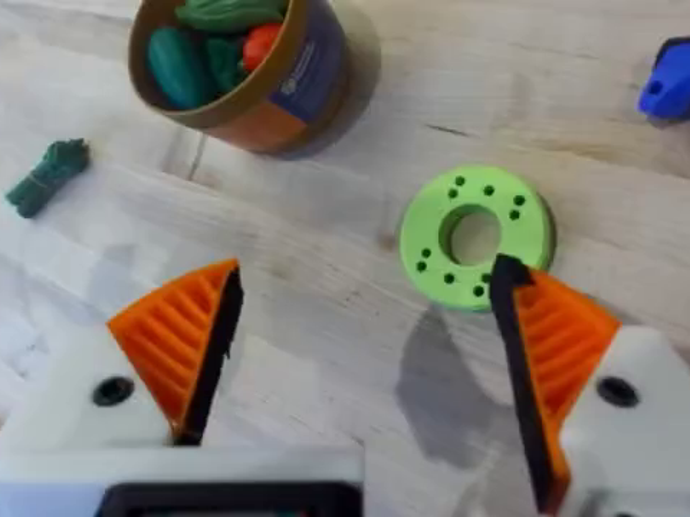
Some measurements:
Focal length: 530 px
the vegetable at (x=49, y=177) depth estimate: 20.4 in
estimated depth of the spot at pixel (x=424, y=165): 13.9 in
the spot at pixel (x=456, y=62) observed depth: 14.0 in
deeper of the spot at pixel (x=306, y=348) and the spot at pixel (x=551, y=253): the spot at pixel (x=306, y=348)
